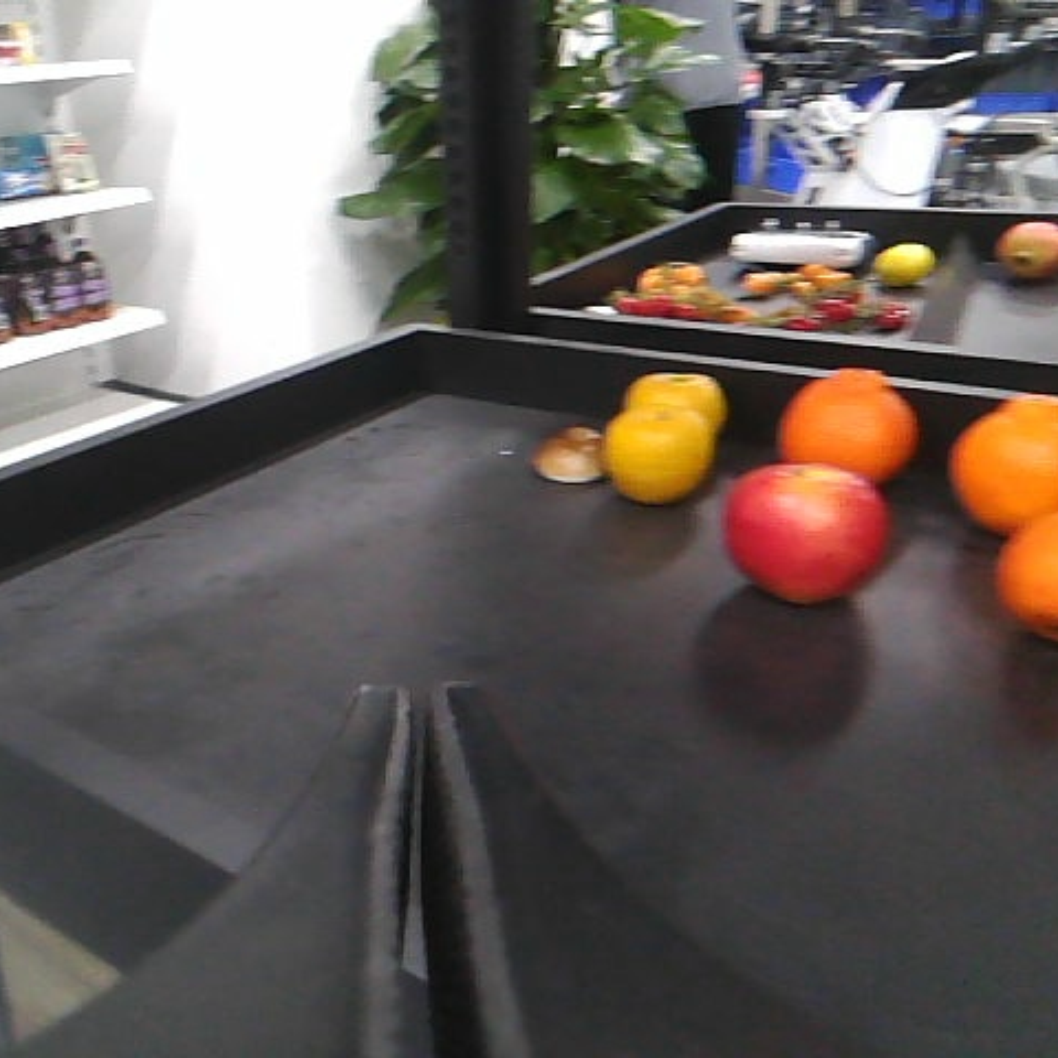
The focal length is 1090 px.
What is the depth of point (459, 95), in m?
1.096
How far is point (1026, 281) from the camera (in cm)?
145.0
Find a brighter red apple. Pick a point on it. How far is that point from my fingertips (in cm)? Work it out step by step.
Where the fingertips would meet: pixel (413, 768), depth ≈ 12.0 cm
Brighter red apple: pixel (805, 527), depth ≈ 67.6 cm
Ahead = object depth − fingertip depth = 67.6 − 12.0 = 55.6 cm
Right of the fingertips ≈ 24.3 cm
Down from the fingertips ≈ -1.0 cm
Straight-line distance = √(ahead² + right² + down²) = √(55.6² + 24.3² + (-1.0)²) = 60.7 cm
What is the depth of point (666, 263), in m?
1.605
